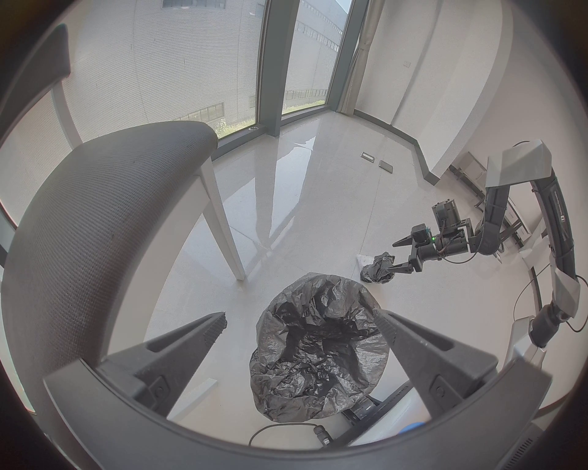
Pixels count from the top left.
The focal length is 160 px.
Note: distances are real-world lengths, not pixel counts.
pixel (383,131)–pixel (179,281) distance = 104.3 inches.
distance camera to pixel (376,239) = 26.2 inches.
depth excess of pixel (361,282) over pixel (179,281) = 4.3 inches.
